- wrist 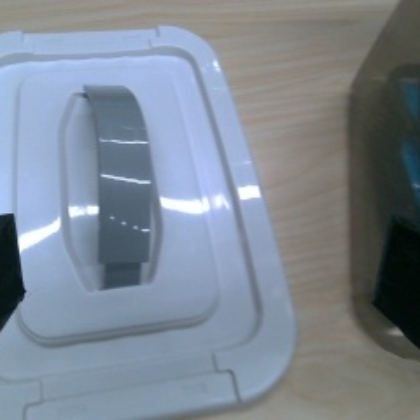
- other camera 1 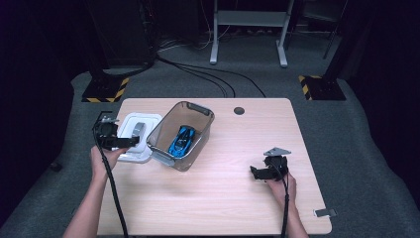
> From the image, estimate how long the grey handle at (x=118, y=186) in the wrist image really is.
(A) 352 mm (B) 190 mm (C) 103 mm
(C) 103 mm
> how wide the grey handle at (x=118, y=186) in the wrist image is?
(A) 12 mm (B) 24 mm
(B) 24 mm
